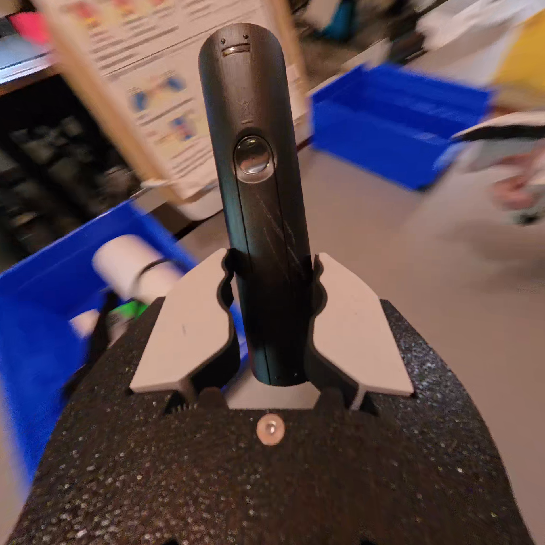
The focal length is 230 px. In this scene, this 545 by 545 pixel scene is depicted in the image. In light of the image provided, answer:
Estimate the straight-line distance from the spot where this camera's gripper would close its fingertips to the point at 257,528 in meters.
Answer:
0.118

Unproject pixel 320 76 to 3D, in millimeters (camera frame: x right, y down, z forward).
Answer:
(485, -1978, 2304)

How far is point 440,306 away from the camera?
0.330 m

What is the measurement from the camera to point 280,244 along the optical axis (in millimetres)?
115

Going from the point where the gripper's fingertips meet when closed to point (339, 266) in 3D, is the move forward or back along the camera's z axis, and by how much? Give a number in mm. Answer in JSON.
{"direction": "back", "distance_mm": 33}

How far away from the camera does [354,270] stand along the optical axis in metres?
0.373

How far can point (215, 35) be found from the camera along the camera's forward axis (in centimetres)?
10.3

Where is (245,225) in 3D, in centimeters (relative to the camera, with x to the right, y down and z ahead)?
(-1.4, -2.4, 11.5)

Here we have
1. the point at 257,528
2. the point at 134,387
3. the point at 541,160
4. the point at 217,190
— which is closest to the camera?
the point at 257,528

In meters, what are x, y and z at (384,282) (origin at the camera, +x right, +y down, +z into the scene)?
(0.175, 0.016, 0.357)

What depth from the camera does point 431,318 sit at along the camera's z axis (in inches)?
12.72

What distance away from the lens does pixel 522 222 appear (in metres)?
0.297

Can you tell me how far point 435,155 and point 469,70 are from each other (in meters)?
0.556

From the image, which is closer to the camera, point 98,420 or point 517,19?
point 98,420

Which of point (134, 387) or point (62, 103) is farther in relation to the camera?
point (62, 103)

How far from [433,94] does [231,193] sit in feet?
2.021

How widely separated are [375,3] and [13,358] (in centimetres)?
500.6

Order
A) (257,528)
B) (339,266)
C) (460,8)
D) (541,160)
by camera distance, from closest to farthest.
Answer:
(257,528) < (339,266) < (541,160) < (460,8)

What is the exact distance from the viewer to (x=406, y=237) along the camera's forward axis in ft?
1.305

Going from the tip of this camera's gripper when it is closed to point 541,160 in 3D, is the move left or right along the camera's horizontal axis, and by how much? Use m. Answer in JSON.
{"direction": "right", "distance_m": 0.300}

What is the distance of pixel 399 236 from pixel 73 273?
1.748 feet

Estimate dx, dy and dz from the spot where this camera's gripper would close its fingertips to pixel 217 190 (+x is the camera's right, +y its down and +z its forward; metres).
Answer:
(-0.118, -0.167, 0.351)

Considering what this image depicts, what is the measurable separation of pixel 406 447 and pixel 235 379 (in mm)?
287

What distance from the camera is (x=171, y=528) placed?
3.7 centimetres

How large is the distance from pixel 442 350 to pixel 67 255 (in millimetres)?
538

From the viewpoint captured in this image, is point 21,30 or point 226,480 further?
point 21,30

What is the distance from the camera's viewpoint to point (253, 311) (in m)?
0.125
